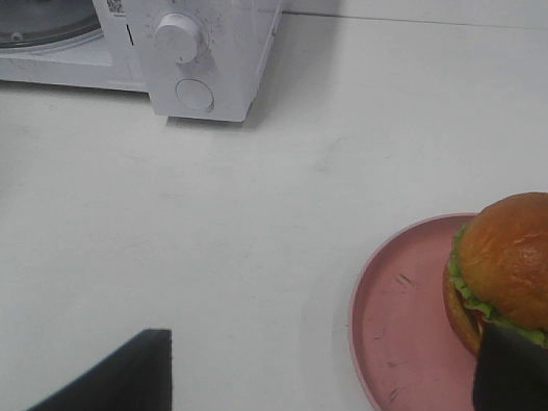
### is the burger near (x=538, y=264) more right than the gripper fingers
Yes.

### the round pink plate near (x=408, y=343) less than 0.5 meters from the end effector fingertips
Yes.

### Along the gripper's pointing direction, how far is the fingertip plane from the burger near (x=538, y=264)? [meters]
0.170 meters.

